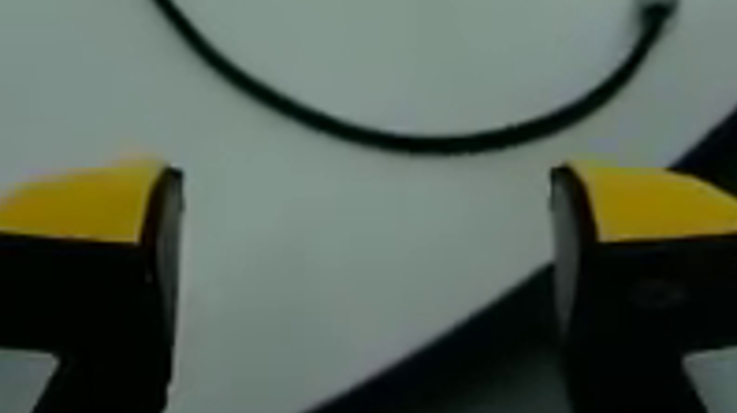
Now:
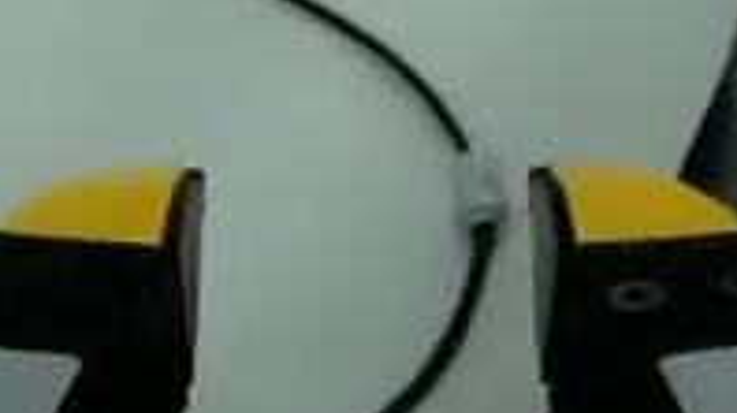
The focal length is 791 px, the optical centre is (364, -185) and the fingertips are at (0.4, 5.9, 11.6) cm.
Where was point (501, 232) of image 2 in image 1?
[672, 16]
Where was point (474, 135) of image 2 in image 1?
out of view
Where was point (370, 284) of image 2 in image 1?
[545, 32]
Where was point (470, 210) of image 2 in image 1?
out of view
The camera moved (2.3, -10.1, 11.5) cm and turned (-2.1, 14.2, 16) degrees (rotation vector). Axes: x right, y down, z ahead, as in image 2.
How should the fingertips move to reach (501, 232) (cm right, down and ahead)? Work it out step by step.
In image 1: (672, 16)
Lens distortion: too large to triangulate
Estimated depth ≈ 27.5 cm
Right of the camera ≈ 5.4 cm
Down from the camera ≈ 16.3 cm
Offset = (right, down, depth) - fingertips = (5.4, 16.3, 27.5) - (0.4, 5.9, 11.6) = (5.0, 10.4, 15.9) cm
Between the fingers? no
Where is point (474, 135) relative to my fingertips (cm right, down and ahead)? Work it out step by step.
In image 1: out of view, so can't triangulate
Estimated depth ≈ 31.3 cm
Right of the camera ≈ 4.7 cm
Down from the camera ≈ 13.6 cm
Offset = (right, down, depth) - fingertips = (4.7, 13.6, 31.3) - (0.4, 5.9, 11.6) = (4.3, 7.7, 19.7) cm
Between the fingers? no
